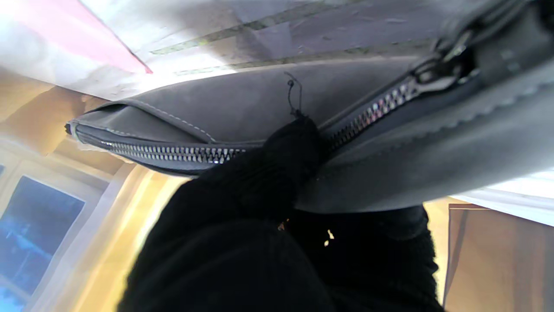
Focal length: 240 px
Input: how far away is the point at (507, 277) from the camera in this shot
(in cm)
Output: 41.8 cm.
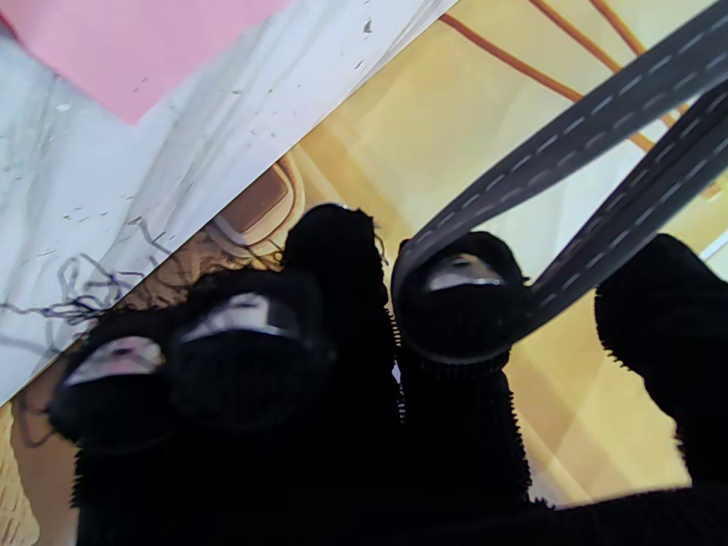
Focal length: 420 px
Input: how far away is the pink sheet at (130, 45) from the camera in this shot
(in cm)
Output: 20.8 cm.
